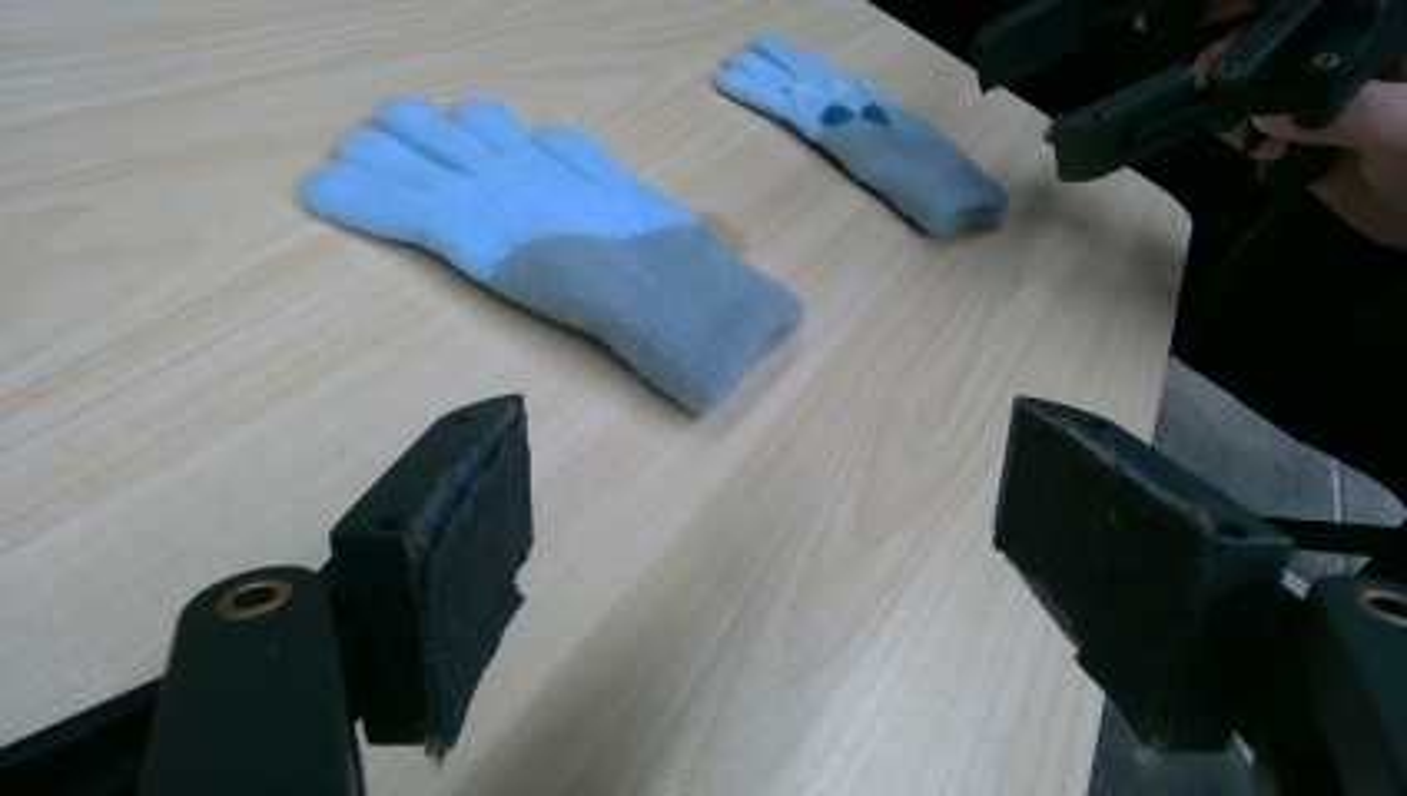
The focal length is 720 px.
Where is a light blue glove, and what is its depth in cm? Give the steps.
Position in the image: (472, 187)
Endpoints: (361, 129), (774, 343)
Apparent size = √((774 - 361)² + (343 - 129)²) = 465 px
Physical size ≈ 13.2 cm
Depth = focal length · physical size / apparent size = 720 · 13.2 / 465 = 20.4 cm
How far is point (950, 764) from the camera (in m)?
0.150
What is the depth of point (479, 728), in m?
0.125
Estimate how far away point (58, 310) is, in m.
0.147
